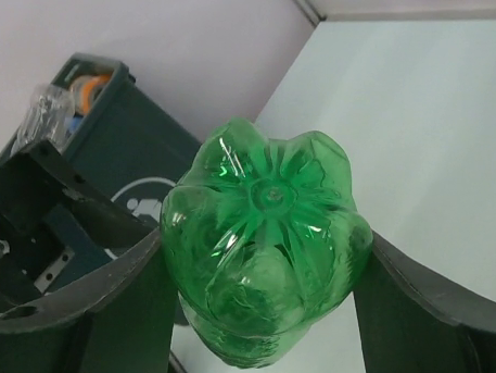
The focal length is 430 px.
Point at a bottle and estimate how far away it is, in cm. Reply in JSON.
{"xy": [267, 238], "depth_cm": 11.0}
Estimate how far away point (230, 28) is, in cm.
86.2
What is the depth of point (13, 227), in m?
0.309
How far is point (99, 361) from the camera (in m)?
0.072
